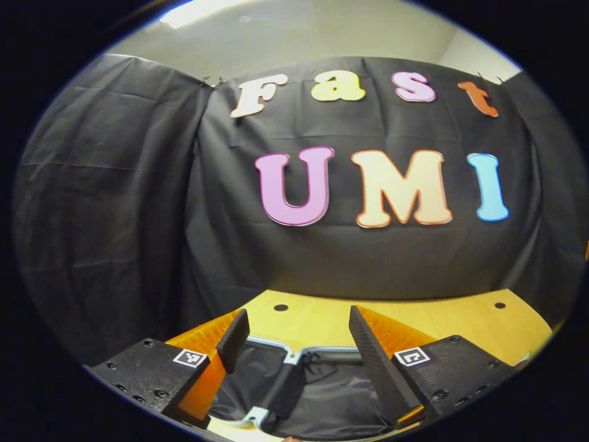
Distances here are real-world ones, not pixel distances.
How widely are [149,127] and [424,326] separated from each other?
1.40 m

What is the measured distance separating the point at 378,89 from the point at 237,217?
2.854 ft

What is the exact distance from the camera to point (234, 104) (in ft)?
2.69

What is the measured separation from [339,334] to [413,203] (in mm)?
523

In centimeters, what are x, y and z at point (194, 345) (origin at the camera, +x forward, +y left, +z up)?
(7.6, 5.5, -7.6)

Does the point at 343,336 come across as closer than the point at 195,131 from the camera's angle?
Yes

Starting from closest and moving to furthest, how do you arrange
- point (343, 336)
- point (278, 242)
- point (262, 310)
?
1. point (343, 336)
2. point (262, 310)
3. point (278, 242)

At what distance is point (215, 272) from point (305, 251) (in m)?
0.49

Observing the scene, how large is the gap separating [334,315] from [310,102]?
0.93m

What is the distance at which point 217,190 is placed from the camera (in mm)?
835

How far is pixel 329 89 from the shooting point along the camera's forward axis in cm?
66.5

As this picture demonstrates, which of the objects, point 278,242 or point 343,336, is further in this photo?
point 278,242

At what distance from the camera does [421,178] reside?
0.56 metres

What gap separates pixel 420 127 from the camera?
1.814 ft

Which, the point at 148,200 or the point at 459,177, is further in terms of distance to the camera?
the point at 148,200

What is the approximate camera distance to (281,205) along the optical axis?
72.0 centimetres

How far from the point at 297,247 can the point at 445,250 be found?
55.7 cm

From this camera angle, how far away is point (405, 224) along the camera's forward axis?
0.58 m

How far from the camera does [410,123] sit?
22.25 inches

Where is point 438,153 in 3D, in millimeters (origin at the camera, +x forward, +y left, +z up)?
(531, -521, 281)

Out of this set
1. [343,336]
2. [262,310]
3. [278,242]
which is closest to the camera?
[343,336]

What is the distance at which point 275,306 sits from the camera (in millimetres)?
639

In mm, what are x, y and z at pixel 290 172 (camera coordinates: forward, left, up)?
(709, 15, 206)
